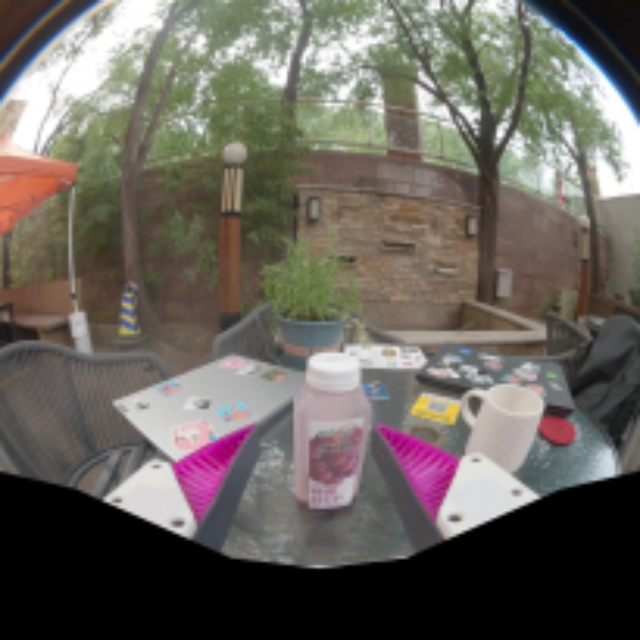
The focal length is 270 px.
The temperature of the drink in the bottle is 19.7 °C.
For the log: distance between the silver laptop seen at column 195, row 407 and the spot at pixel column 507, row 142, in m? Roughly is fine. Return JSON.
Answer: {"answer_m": 4.4}
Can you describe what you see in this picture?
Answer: My gripper is around a bottle of pinkish drink on an outdoor patio table with sticker-covered laptops and a mug, with chairs, a potted plant, trees and walls around it.
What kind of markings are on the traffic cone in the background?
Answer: The cone has blue and yellow stripes.
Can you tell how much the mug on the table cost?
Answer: No, I can't tell the mug's price from the photo.
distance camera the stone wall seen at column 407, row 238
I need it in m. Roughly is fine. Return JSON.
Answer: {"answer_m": 3.2}
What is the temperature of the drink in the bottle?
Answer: The drink in the bottle is at 19.7 °C.
